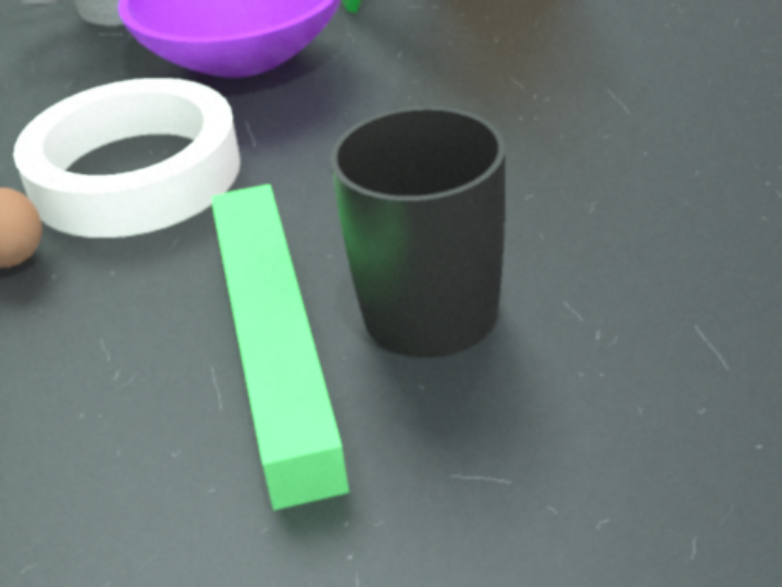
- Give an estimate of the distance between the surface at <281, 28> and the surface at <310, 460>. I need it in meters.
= 0.28
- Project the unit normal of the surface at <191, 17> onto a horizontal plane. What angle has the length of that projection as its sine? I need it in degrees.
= 41
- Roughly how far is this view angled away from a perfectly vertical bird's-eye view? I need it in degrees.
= 51
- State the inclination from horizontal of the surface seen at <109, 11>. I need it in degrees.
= 82
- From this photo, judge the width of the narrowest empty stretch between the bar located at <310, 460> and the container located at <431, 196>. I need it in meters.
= 0.02
